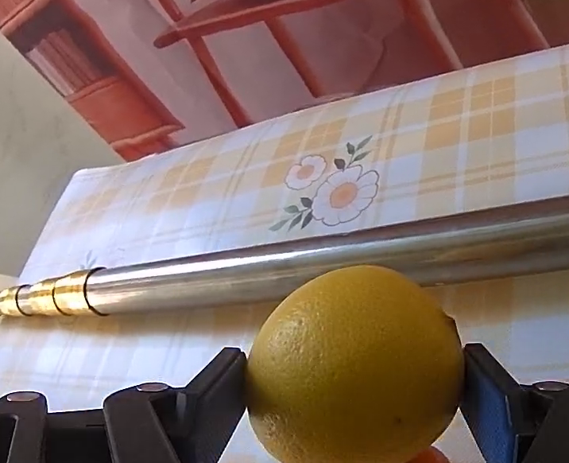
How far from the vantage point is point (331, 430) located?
12.1 centimetres

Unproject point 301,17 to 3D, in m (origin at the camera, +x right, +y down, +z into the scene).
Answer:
(0.016, -0.251, 0.669)

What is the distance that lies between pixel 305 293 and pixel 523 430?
6.1 cm

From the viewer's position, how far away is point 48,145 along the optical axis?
119.1 centimetres

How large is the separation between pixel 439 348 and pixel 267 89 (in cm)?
70.1

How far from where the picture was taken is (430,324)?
0.125 m

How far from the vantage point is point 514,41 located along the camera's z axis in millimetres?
600

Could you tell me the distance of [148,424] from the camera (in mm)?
89

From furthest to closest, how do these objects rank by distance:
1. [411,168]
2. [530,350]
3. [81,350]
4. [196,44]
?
1. [196,44]
2. [81,350]
3. [411,168]
4. [530,350]

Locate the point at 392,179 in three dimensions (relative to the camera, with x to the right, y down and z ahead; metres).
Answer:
(0.055, -0.026, 0.298)

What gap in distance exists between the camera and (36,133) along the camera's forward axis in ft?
3.829

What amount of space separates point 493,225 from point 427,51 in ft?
1.614

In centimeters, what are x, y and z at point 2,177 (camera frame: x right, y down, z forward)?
(-61.8, -11.3, 119.2)

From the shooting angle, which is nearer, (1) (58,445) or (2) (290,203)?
(1) (58,445)

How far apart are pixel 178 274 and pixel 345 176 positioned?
10.3cm

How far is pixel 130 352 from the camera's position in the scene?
331 millimetres

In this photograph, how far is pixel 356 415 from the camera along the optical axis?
119mm

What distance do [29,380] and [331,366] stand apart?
32.7cm

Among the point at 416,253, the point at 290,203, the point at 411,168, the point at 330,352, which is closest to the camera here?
the point at 330,352

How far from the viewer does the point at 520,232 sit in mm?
203

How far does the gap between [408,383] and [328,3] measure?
1.955 feet

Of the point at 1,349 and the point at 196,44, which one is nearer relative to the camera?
the point at 1,349

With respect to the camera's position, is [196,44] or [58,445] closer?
[58,445]
